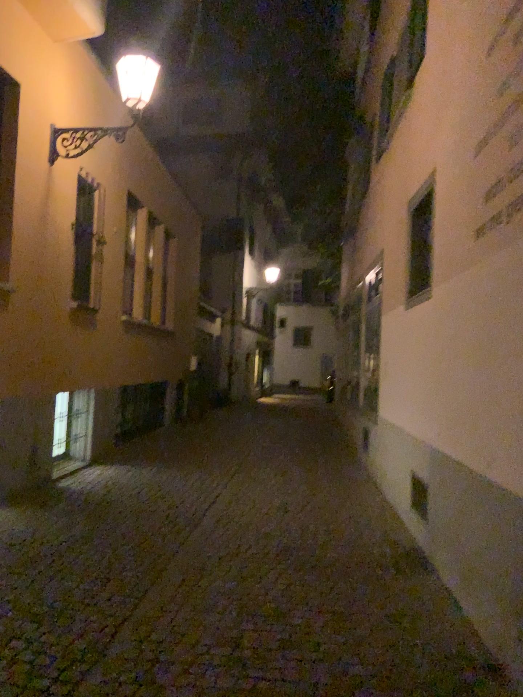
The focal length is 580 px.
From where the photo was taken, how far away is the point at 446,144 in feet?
15.0

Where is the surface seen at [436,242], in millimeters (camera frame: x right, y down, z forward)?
(1437, -808, 4758)

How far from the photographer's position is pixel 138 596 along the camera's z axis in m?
3.70

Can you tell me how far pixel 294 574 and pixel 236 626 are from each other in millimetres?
864

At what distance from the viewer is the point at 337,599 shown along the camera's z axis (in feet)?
12.2

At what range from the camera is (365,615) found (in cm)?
349

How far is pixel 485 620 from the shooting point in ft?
10.0

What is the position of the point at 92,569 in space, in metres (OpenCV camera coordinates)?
(-1.18, 1.60, 4.08)

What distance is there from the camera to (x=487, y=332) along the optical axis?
342cm

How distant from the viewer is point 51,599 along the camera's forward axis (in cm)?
358

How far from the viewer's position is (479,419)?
348cm

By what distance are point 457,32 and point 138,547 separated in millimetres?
4674

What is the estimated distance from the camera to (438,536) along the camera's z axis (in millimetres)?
4223

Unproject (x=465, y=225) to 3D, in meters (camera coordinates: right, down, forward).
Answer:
(1.38, -0.77, 3.91)
